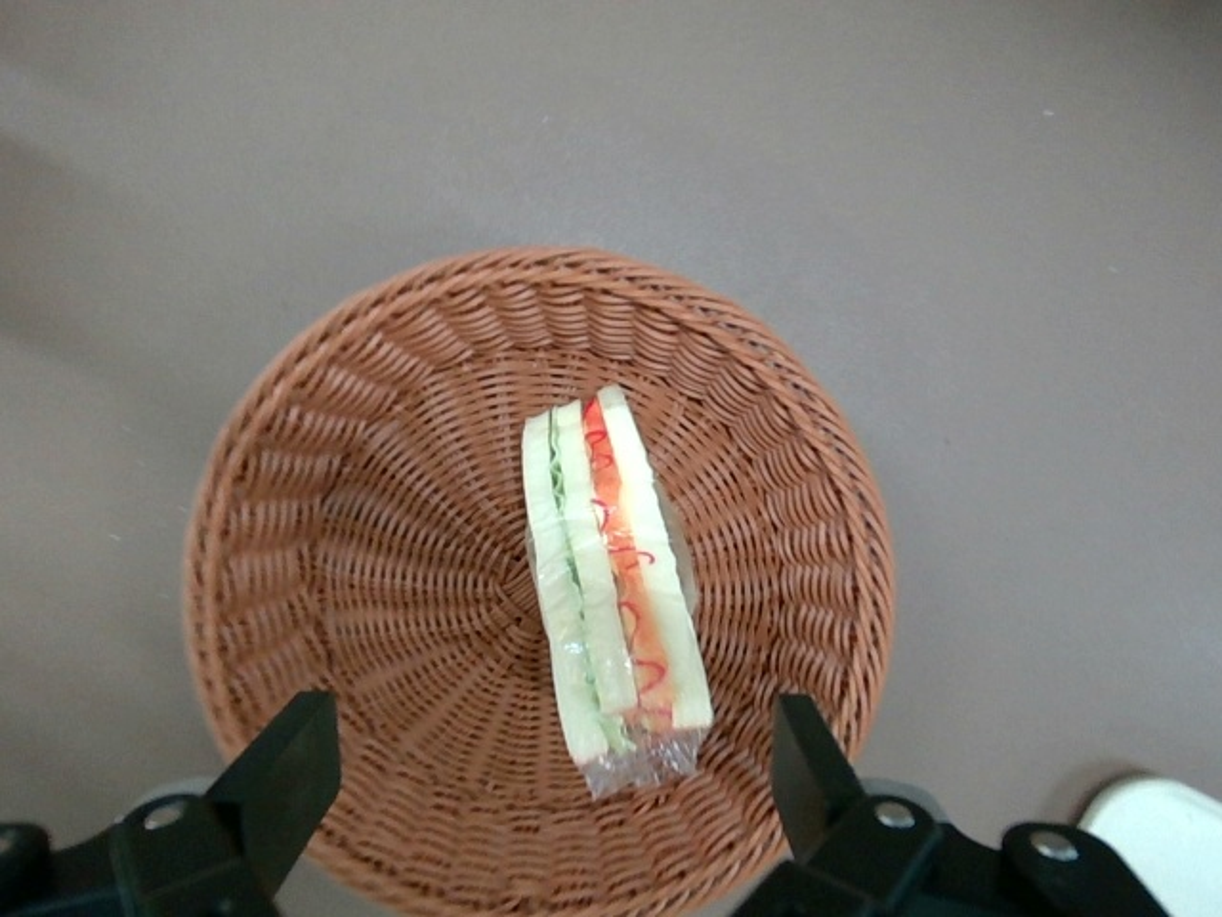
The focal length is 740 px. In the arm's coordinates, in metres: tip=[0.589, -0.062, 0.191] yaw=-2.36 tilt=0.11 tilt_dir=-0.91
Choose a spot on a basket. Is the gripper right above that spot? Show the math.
Basket: pixel (363, 575)
Spot straight below the gripper: (575, 608)
Gap right in the image ≈ -0.103 m
Gap up in the image ≈ -0.005 m, ignoring height (the point only appears above the landing spot because of the viewpoint)
Image right, in the arm's axes = (cos(yaw), sin(yaw)) = (cos(-2.36), sin(-2.36)) = (-0.710, -0.704)
Image up, in the arm's axes = (-sin(yaw), cos(yaw)) = (0.704, -0.710)
Move = gap right * image right + gap up * image up = -0.103 * (-0.710, -0.704) + (-0.005) * (0.704, -0.710) = (0.070, 0.076) m
Goal = tip + move = (0.589, -0.062) + (0.070, 0.076) = (0.659, 0.014) m
Distance to move = sqrt(0.070^2 + 0.076^2) = 0.103 m
Lined up (within 0.02 m)? 0.103 >= 0.02, so no
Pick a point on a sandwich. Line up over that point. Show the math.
Sandwich: pixel (613, 583)
Spot straight below the gripper: (575, 608)
Gap right in the image ≈ 0.013 m
Gap up in the image ≈ 0.009 m
Image right, in the arm's axes = (cos(yaw), sin(yaw)) = (cos(-2.36), sin(-2.36)) = (-0.710, -0.704)
Image up, in the arm's axes = (-sin(yaw), cos(yaw)) = (0.704, -0.710)
Move = gap right * image right + gap up * image up = 0.013 * (-0.710, -0.704) + 0.009 * (0.704, -0.710) = (-0.003, -0.016) m
Goal = tip + move = (0.589, -0.062) + (-0.003, -0.016) = (0.586, -0.078) m
Distance to move = sqrt((-0.003)^2 + (-0.016)^2) = 0.016 m
Already lined up (within 0.02 m)? 0.016 < 0.02, so yes
